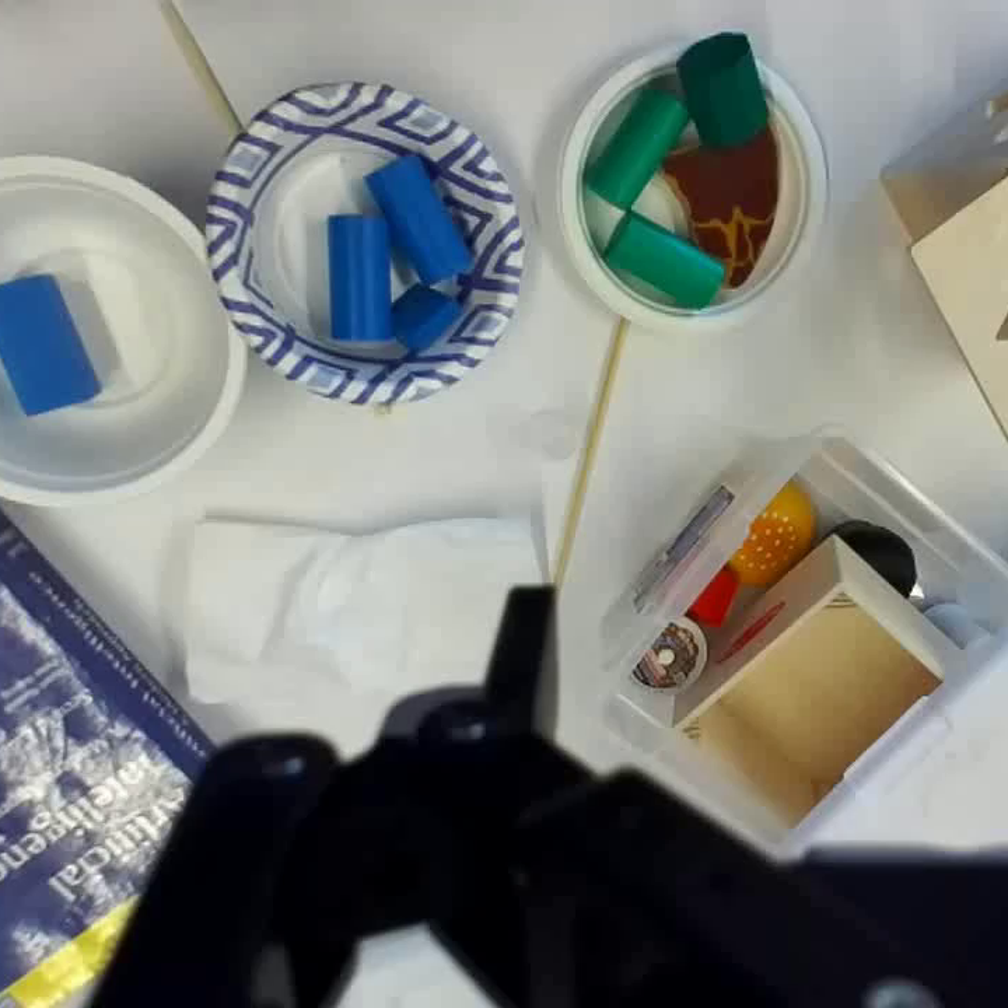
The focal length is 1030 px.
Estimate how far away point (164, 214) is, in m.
0.458
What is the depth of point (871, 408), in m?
0.642
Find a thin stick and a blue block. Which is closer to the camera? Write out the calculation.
Thin stick: pixel (609, 368), depth ≈ 59.1 cm
Blue block: pixel (55, 382), depth ≈ 48.7 cm
Compare the depths: 48.7 < 59.1
Answer: blue block
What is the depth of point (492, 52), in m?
0.536
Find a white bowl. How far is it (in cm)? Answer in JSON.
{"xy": [11, 219], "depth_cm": 48.6}
